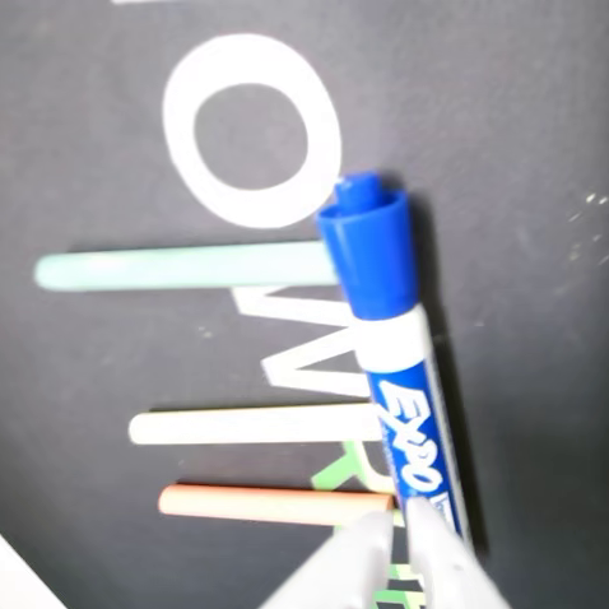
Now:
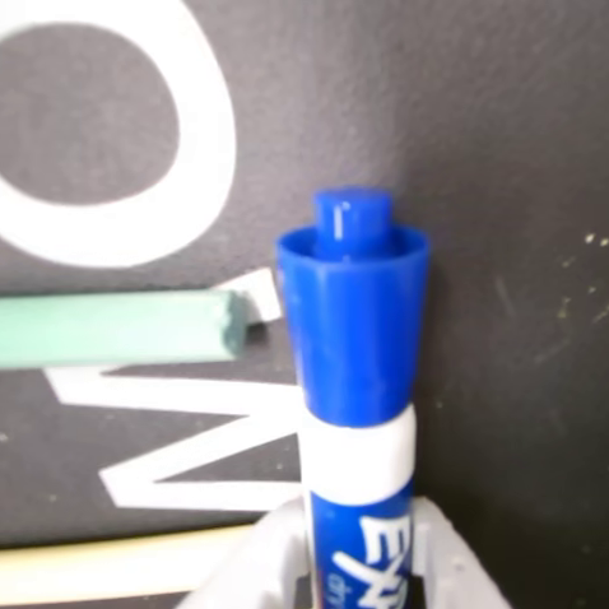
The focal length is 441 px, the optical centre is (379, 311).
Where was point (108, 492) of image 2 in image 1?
[266, 375]
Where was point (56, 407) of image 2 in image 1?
[238, 316]
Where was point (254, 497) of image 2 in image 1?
[354, 384]
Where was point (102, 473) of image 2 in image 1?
[263, 362]
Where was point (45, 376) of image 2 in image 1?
[232, 294]
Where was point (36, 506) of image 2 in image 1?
[224, 381]
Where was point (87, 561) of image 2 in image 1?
[253, 417]
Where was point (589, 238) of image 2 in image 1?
[590, 198]
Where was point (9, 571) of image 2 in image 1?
[207, 421]
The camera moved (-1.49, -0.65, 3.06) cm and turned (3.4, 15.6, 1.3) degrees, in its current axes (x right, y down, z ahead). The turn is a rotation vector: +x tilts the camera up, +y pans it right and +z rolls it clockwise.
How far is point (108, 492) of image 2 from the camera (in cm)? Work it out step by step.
Same point in image 1: (266, 375)
Lens distortion: small
Without the rotation = (266, 375) rotated by (-3.4, -15.6, -1.3) degrees = (124, 416)
Shift in y = 416 - 492 = -76 px
Pixels from centre = 416 - 311 = 105 px
Depth = (focal length * move down - pixels from centre * move ahead) / shift = (441 * (-0.65) - 105 * 3.06) / (-76) = (-286.65 - 321.3) / (-76) = -607.95 / (-76) = 8.0 cm
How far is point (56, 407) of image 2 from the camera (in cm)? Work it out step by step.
Same point in image 1: (238, 316)
Lens distortion: small
Without the rotation = (238, 316) rotated by (-3.4, -15.6, -1.3) degrees = (89, 350)
Shift in y = 350 - 407 = -57 px
Pixels from centre = 350 - 311 = 39 px
Depth = (focal length * move down - pixels from centre * move ahead) / shift = (441 * (-0.65) - 39 * 3.06) / (-57) = (-286.65 - 119.34) / (-57) = -405.99 / (-57) = 7.1 cm
